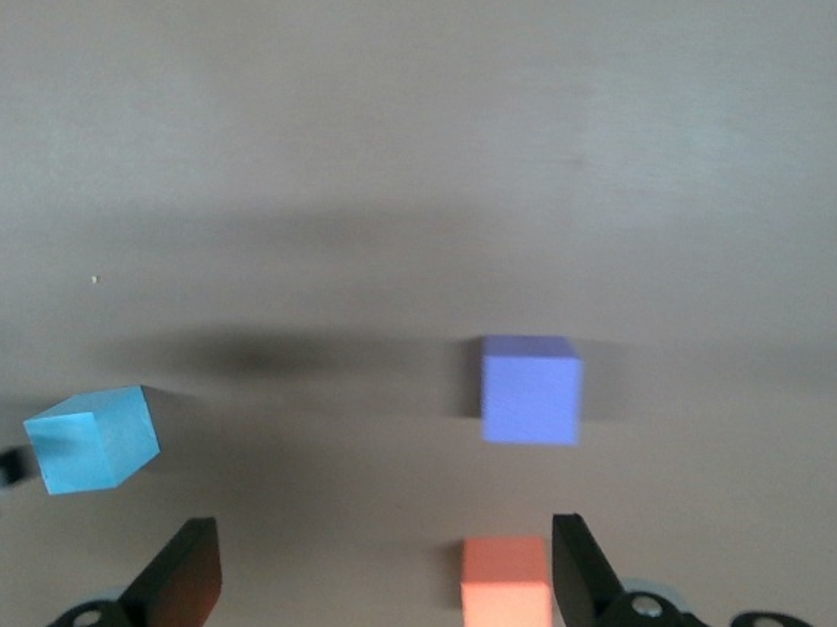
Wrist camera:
Q: Is the purple block seen at (x=531, y=396) leftward or rightward of the gripper?
A: right
Q: The purple block seen at (x=531, y=396) — how far ahead of the fingertips along the approach axis in mm? Roughly is fine. Leave out the unit.
A: 200
